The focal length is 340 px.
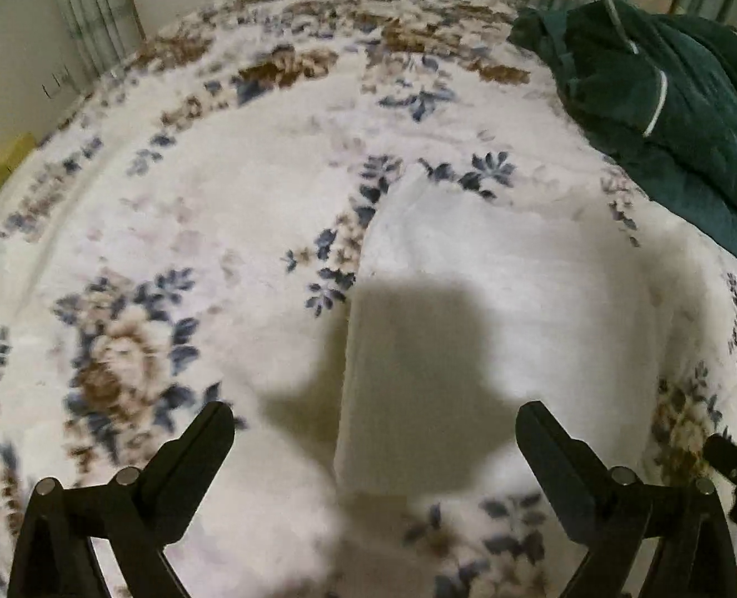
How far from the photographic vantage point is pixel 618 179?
1.142ft

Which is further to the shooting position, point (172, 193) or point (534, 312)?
point (172, 193)

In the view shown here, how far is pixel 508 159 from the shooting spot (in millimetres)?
340

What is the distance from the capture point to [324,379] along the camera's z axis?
0.234 m

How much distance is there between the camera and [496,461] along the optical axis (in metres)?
0.207

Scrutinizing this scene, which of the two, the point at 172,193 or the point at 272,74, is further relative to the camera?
the point at 272,74

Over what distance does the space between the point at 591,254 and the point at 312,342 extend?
0.771 ft

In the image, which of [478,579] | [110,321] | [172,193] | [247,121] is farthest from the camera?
[247,121]

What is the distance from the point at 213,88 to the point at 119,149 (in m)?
0.161

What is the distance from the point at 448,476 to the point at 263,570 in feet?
0.477

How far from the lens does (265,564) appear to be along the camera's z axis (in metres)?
0.170

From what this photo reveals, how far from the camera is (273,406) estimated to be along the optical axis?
22.2 centimetres

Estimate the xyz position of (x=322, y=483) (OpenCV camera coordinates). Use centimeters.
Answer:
(-3.1, 12.2, 20.1)

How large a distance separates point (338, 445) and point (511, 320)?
0.141 m

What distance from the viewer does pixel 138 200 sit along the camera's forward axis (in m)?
0.295

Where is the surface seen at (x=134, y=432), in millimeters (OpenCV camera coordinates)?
(-178, 100, 199)

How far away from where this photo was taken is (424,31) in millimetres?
478

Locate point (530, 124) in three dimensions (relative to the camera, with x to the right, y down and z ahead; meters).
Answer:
(0.213, -0.232, 0.372)

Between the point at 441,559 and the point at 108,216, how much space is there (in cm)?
44.1

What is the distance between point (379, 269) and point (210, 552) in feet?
0.760

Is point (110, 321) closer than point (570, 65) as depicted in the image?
Yes

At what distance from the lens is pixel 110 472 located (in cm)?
18.2

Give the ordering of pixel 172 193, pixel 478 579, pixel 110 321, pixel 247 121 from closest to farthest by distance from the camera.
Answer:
pixel 478 579 < pixel 110 321 < pixel 172 193 < pixel 247 121
